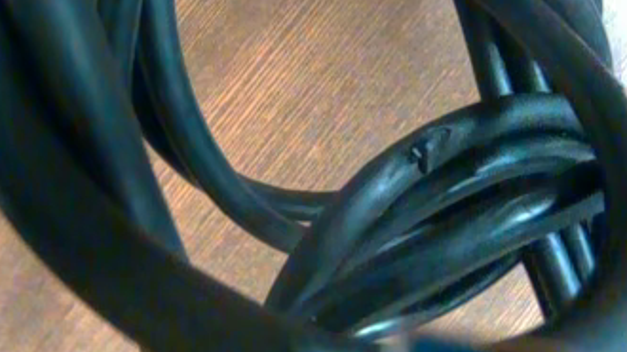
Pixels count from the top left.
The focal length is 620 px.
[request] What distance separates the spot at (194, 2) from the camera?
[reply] 0.294 m.
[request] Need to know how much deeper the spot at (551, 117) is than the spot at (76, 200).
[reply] 0.047 m.
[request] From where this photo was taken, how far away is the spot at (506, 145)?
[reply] 0.097 m.
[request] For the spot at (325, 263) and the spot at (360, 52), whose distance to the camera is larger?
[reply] The spot at (360, 52).
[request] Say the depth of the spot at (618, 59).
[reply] 0.294 m.
